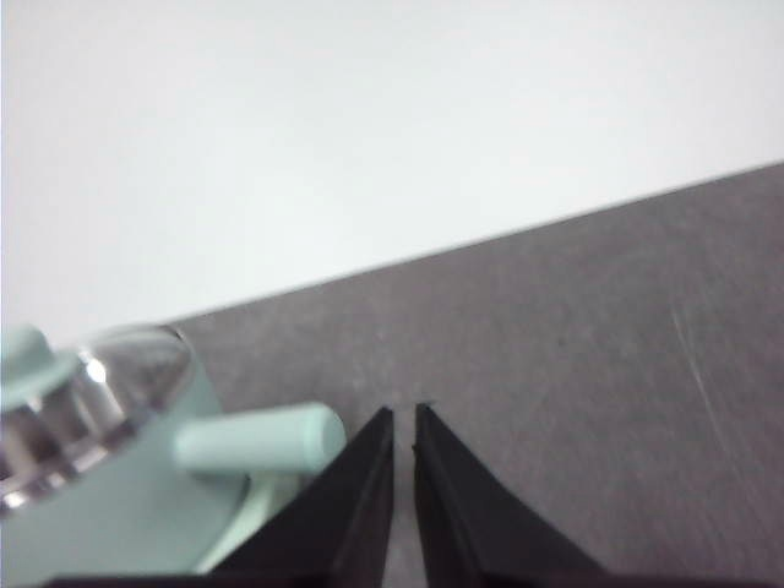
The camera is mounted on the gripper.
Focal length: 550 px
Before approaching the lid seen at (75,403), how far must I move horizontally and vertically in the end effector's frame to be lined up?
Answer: 17.8 cm left / 9.4 cm down
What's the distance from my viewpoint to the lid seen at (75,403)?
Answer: 30.2 cm
